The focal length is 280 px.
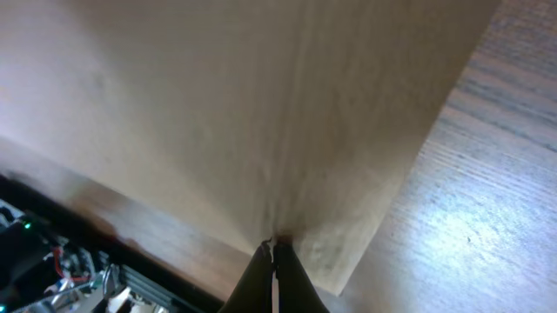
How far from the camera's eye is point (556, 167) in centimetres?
14.1

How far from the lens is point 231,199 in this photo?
0.787 feet

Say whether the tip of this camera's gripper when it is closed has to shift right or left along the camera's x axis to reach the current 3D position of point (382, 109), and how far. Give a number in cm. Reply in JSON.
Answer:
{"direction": "right", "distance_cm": 5.9}

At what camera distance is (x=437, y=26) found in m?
0.127

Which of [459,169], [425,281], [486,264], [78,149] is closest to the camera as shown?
[459,169]

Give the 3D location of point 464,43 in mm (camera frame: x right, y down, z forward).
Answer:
(87, -51, 128)

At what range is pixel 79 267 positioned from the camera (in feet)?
1.339

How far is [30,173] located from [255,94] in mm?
390

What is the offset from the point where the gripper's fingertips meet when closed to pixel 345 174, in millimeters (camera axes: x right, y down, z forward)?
(45, -23, 88)

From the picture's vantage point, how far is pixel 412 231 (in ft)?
0.633

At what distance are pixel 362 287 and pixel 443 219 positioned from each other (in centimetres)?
10.0

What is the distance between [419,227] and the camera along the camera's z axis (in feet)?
0.621

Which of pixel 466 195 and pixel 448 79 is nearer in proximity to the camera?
pixel 448 79

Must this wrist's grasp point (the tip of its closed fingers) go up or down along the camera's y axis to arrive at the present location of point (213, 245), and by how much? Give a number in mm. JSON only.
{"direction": "down", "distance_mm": 60}

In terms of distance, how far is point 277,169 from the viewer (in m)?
0.203

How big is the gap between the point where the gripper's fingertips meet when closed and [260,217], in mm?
144

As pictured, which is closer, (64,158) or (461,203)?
(461,203)

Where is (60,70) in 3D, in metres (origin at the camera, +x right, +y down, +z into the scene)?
(-0.191, -0.075, 0.248)

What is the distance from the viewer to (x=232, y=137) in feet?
0.671

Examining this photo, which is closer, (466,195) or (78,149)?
(466,195)

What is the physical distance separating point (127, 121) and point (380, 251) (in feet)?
0.768

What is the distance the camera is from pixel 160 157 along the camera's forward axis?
25.1 cm

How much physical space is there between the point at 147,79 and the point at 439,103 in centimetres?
19.4

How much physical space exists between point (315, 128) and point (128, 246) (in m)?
0.335

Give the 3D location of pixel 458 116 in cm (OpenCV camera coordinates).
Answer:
(9.5, -2.1, 14.6)

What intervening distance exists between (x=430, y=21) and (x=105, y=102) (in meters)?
0.247

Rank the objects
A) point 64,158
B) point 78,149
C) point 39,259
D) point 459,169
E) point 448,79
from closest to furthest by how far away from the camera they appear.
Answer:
point 448,79, point 459,169, point 78,149, point 64,158, point 39,259
